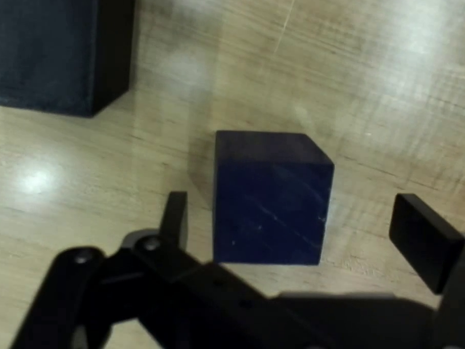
Does the purple block measure less than 9 centimeters from side to side? Reply YES or NO.
YES
